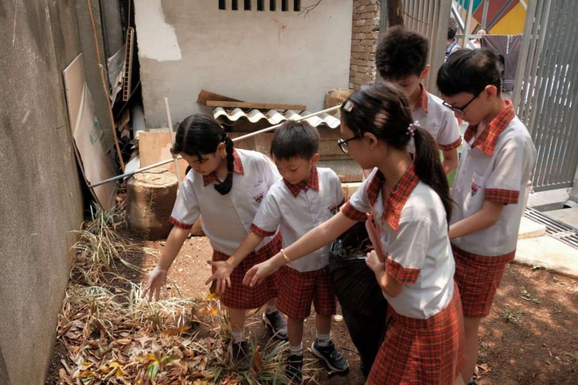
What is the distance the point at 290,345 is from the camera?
265cm

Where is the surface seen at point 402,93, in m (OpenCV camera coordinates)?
(0.43, -0.37, 1.60)

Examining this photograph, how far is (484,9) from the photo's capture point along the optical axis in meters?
11.6

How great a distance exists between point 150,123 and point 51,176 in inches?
116

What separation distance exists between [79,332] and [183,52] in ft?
13.4

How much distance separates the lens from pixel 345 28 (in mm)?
6301

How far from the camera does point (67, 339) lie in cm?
294

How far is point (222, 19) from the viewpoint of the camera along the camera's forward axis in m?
5.90

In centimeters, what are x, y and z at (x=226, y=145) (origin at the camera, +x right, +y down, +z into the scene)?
(-35, -26, 237)

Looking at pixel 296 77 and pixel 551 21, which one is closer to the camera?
pixel 551 21

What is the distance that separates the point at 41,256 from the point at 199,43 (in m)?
4.01

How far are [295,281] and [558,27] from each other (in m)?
4.59

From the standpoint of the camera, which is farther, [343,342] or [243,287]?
[343,342]

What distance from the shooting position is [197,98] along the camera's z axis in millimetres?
6078

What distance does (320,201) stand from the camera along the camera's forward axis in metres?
2.36

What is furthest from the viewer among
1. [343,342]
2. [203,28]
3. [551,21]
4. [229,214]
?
[203,28]

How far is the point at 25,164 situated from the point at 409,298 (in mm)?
2392

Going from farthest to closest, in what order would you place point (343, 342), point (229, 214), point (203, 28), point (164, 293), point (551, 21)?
point (203, 28), point (551, 21), point (164, 293), point (343, 342), point (229, 214)

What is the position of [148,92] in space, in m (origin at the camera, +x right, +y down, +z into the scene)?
(-1.95, -1.39, 5.94)

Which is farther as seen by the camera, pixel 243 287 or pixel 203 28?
pixel 203 28

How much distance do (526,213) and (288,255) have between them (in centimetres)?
442

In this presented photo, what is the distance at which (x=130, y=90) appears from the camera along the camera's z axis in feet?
22.1

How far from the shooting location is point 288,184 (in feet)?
7.66
